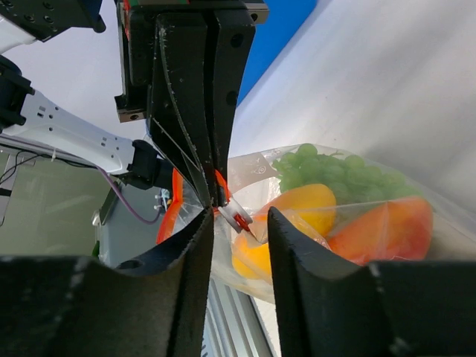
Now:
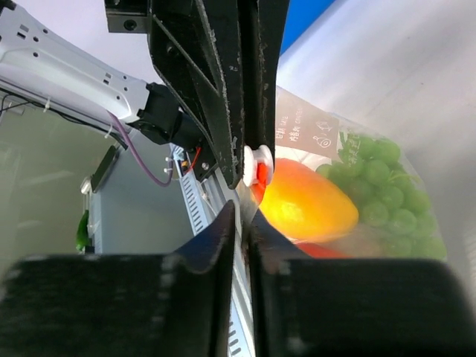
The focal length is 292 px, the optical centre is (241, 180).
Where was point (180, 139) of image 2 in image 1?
[161, 182]
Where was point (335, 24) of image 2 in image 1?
[277, 80]
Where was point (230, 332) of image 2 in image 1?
[204, 353]
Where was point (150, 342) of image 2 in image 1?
on the gripper
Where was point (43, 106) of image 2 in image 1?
[50, 157]
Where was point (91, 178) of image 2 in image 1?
[100, 211]
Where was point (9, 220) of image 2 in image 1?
[38, 245]
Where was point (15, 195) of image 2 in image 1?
[42, 221]
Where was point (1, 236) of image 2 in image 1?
hidden
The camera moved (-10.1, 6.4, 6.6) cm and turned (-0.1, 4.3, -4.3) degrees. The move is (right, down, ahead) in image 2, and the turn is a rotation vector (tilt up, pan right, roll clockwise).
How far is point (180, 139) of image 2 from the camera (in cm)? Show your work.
Match in image 1: (161, 182)
Lens distortion: small
Corrected for the turn = (161, 182) rotated by (0.1, -4.3, 4.3) degrees = (137, 175)
Parallax in x = 137 − 180 = -43 px
Pixels from centre = 137 − 241 = -104 px
Depth = (focal length × move right − pixels from centre × move ahead) / parallax = (292 × (-10.1) − (-104) × 6.6) / (-43) = (-2949.2 − (-686.4)) / (-43) = -2262.8 / (-43) = 52.6 cm
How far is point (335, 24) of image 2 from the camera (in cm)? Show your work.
Match in image 1: (277, 80)
Lens distortion: small
Corrected for the turn = (277, 80) rotated by (0.1, -4.3, 4.3) degrees = (262, 82)
Parallax in x = 262 − 335 = -73 px
Pixels from centre = 262 − 241 = 21 px
Depth = (focal length × move right − pixels from centre × move ahead) / parallax = (292 × (-10.1) − 21 × 6.6) / (-73) = (-2949.2 − 138.6) / (-73) = -3087.8 / (-73) = 42.3 cm
